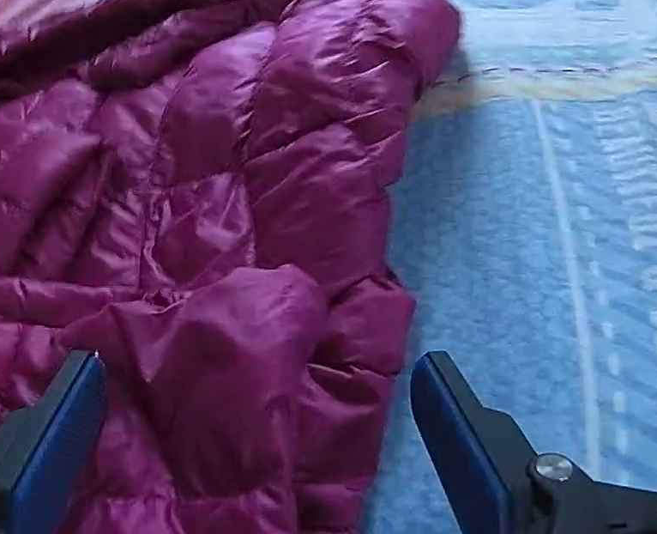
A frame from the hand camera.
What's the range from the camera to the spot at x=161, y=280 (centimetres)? 17.3cm
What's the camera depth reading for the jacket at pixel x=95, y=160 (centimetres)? 20.5cm
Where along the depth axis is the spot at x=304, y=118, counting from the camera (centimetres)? 18.3cm
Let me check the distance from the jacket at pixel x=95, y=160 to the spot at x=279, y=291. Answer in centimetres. 12.1cm
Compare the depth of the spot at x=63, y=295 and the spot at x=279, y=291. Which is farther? the spot at x=63, y=295
